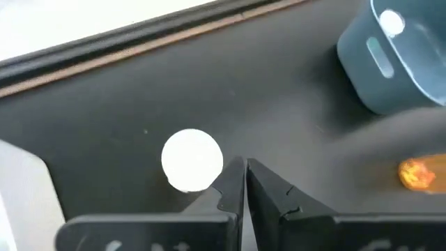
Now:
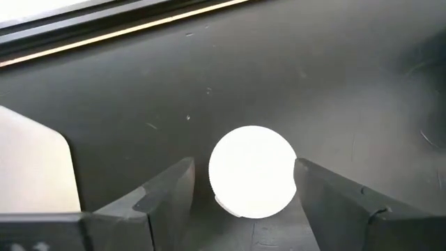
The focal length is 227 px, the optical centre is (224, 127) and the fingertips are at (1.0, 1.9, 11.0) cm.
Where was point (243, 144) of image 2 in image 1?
[185, 144]
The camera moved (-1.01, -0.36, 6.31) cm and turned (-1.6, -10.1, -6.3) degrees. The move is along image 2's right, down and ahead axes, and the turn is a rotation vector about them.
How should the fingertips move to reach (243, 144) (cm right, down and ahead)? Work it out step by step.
Same point in image 1: (185, 144)
Lens distortion: small
Corrected for the turn = (185, 144) rotated by (1.6, 10.1, 6.3) degrees = (224, 135)
Disparity in x = 224 - 243 = -19 px
Pixels from centre = 224 - 224 = 0 px
Depth = (focal length · move right - pixels from centre · move ahead) / disparity = (227 · (-1.01) - 0 · 6.31) / (-19) = (-229.27 - 0) / (-19) = -229.27 / (-19) = 12.1 cm
Right of the camera = (x - centre x) · depth / focal length = (243 - 224) · 12.1 / 227 = 1.0 cm
Down from the camera = (y - centre y) · depth / focal length = (144 - 127) · 12.1 / 227 = 0.9 cm
Offset = (right, down, depth) - fingertips = (1.0, 0.9, 12.1) - (1.0, 1.9, 11.0) = (0.0, -1.0, 1.1) cm
Would the fingertips close on that exact spot? maybe
